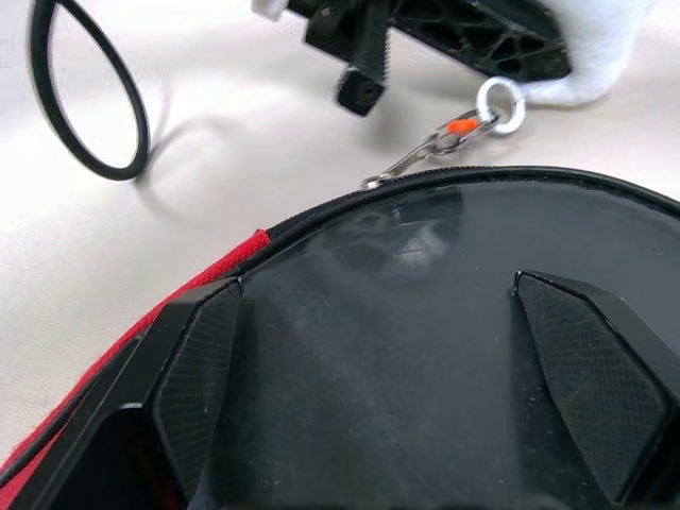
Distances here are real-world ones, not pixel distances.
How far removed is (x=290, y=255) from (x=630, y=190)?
0.096 meters

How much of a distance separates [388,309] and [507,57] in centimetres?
9.6

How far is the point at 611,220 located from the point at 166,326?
11.5 centimetres

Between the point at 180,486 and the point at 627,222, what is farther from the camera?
the point at 627,222

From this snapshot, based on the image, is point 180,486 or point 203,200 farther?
point 203,200

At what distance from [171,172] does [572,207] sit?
0.132 m

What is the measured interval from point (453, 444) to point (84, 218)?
13.3 cm

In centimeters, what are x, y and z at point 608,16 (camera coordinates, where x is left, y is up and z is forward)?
(-8.2, 7.2, 12.4)

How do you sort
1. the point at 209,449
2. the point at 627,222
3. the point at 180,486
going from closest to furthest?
the point at 180,486, the point at 209,449, the point at 627,222

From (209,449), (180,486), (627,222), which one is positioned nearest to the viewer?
(180,486)

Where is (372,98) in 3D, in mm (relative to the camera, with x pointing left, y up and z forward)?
(-11, 46, 121)

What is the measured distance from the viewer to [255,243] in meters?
0.111

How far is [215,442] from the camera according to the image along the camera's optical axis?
8.7cm

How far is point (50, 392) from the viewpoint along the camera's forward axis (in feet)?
0.341

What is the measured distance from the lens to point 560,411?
8.2 cm

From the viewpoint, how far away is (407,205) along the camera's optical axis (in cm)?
12.0

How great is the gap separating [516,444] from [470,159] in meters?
0.091

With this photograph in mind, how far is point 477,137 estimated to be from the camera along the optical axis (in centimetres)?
14.3

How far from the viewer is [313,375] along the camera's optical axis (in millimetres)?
94

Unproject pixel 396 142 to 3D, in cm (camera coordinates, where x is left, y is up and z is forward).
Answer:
(-2.1, 3.9, 14.5)

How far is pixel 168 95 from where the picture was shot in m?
0.177

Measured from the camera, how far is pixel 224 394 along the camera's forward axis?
0.304 feet

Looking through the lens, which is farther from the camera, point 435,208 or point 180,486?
point 435,208
